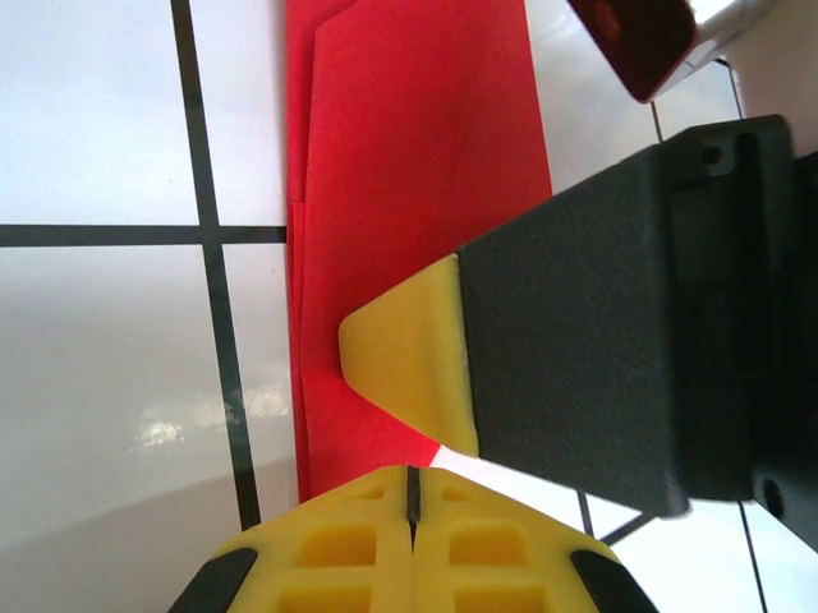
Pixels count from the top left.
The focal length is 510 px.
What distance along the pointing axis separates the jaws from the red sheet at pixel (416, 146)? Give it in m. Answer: Looks like 0.076 m.
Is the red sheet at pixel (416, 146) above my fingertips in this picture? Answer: Yes.
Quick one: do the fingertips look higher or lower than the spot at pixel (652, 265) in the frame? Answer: In the frame, the fingertips appear lower than the spot at pixel (652, 265).
